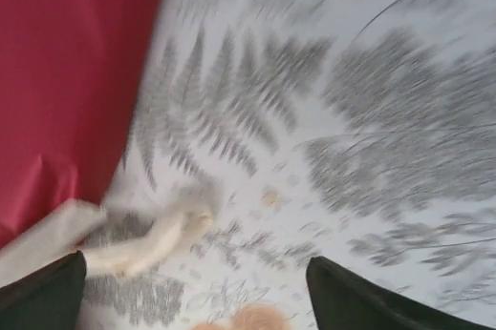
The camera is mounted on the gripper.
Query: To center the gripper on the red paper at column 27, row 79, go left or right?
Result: left
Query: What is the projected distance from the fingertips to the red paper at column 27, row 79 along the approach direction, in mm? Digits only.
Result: 123
